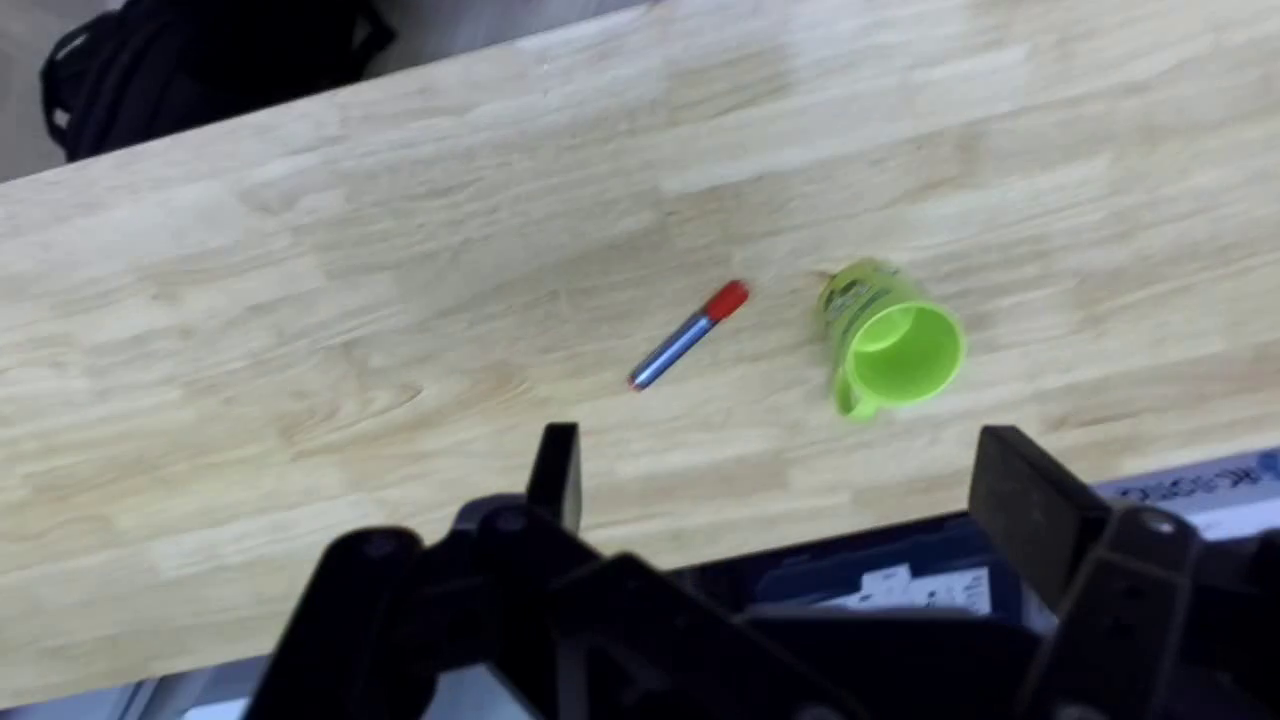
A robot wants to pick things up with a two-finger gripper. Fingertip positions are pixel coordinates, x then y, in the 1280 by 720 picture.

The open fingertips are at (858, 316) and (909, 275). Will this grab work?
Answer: No

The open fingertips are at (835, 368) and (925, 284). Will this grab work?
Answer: Yes

